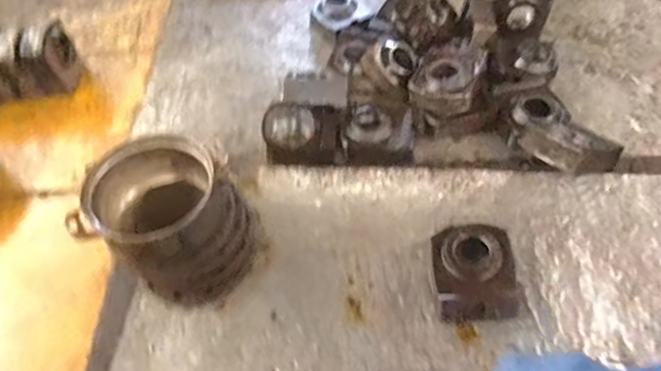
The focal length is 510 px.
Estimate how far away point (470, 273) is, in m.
1.007
